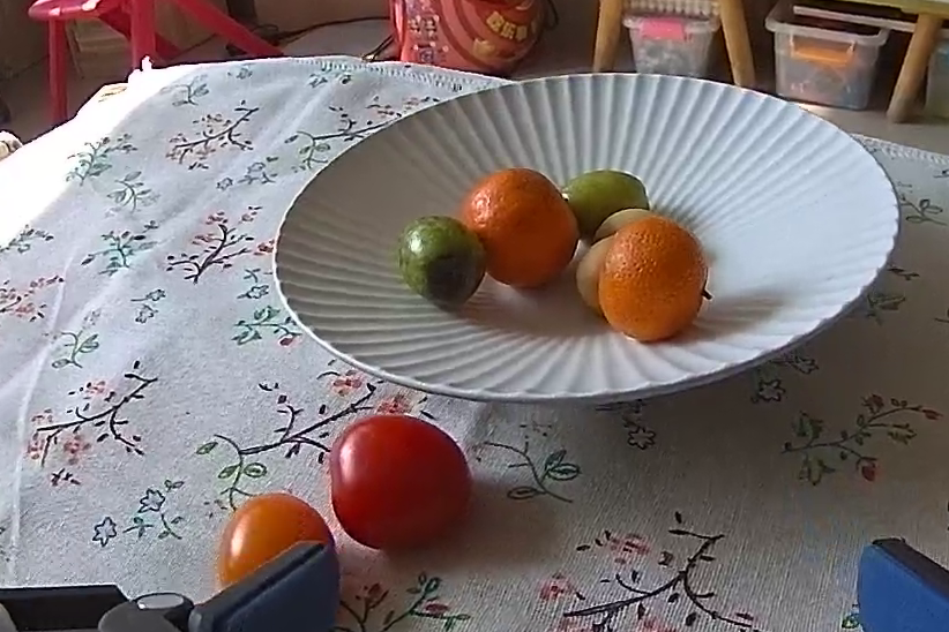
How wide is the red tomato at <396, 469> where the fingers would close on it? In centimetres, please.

roughly 3.6 centimetres

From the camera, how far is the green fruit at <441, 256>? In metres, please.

Looks like 0.264 metres.

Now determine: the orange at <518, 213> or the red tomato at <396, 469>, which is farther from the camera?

The orange is the more distant one.

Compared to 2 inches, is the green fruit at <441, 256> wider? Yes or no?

no

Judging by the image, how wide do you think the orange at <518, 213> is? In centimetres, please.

I'd say 3.1 centimetres.

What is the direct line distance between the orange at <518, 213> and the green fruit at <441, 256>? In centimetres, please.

Close to 3.1 centimetres.

